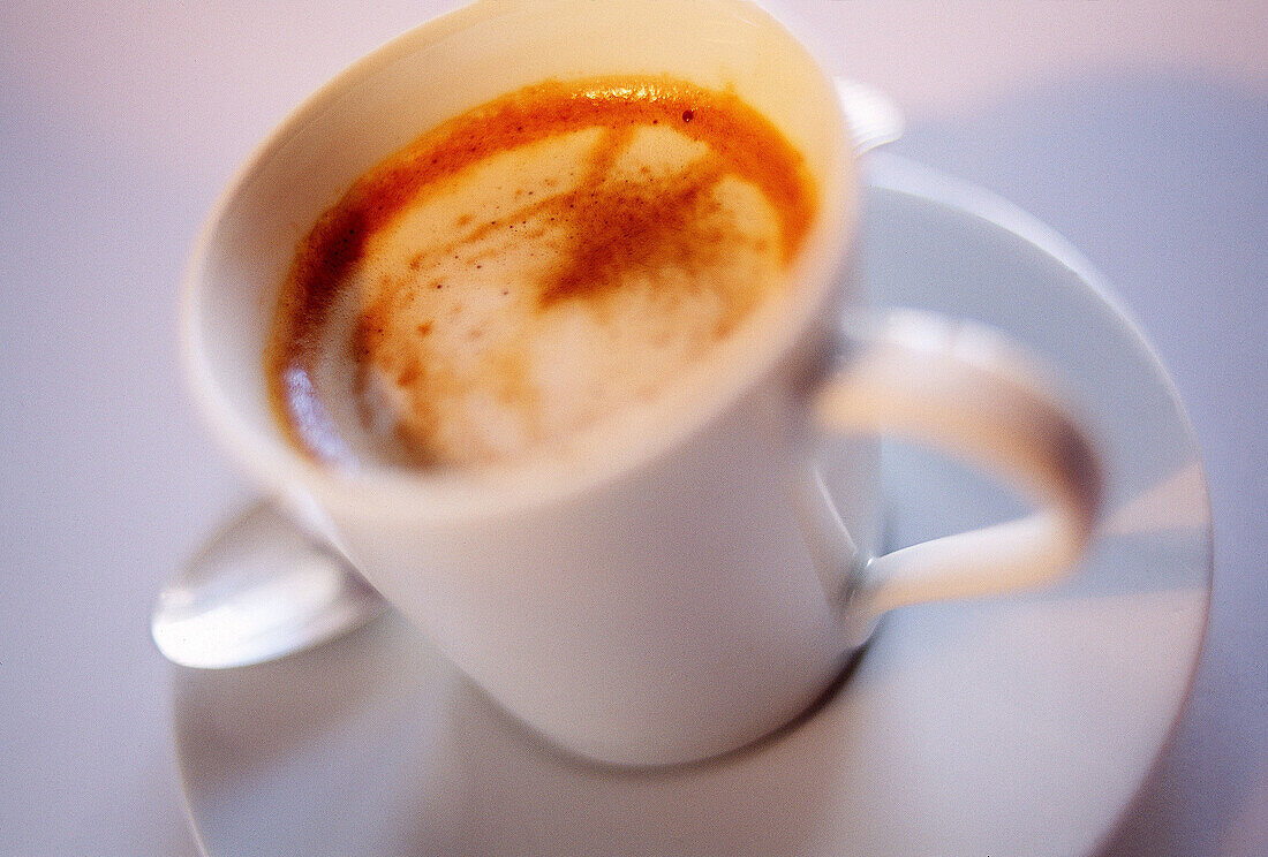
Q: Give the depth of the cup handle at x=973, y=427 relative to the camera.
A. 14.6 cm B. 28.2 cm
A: A
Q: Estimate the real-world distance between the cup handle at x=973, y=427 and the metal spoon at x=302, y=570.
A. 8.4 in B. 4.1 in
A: B
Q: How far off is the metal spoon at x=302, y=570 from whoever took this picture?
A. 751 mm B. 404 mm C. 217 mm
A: C
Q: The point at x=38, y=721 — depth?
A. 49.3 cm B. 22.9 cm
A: B
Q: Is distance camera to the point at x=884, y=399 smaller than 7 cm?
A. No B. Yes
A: A
